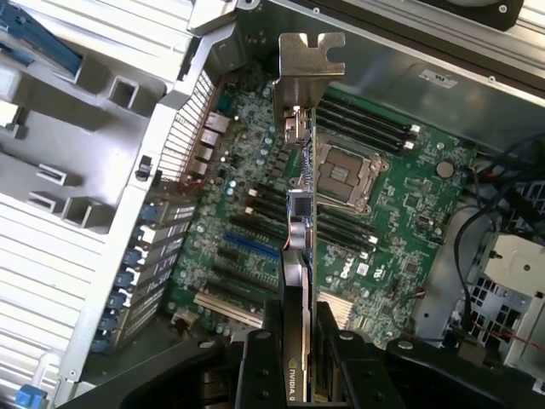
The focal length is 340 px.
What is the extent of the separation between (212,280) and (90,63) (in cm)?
29.0

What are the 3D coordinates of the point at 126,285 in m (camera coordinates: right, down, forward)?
(-0.125, 0.066, 0.286)

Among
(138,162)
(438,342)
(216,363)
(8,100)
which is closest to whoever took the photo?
(216,363)

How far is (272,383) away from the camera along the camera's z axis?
88 millimetres

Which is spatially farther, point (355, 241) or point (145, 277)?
point (355, 241)

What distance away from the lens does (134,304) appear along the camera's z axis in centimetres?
31.0

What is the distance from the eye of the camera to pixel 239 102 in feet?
1.295

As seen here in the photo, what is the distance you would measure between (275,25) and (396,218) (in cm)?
24.6

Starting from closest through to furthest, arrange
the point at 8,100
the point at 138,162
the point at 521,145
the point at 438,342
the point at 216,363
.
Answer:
the point at 216,363
the point at 138,162
the point at 8,100
the point at 521,145
the point at 438,342

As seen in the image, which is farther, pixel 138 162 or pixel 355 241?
pixel 355 241

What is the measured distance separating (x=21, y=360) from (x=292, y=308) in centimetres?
46.8

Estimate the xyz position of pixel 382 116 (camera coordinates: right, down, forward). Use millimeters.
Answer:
(127, -106, 388)

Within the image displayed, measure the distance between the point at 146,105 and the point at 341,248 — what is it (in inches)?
11.42

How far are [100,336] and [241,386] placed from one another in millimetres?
253

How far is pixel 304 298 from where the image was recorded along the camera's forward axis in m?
0.149

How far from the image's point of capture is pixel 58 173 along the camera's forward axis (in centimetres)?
39.5

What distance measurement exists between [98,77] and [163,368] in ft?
1.344

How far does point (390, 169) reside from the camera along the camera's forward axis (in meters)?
0.393

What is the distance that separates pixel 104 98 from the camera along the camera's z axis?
41.3 cm

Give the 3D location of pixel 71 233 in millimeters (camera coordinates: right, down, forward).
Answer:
(-258, 33, 428)

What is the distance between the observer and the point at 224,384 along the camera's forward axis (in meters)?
0.107

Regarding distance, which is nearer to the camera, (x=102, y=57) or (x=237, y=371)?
(x=237, y=371)

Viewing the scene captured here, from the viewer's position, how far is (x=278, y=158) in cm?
39.0
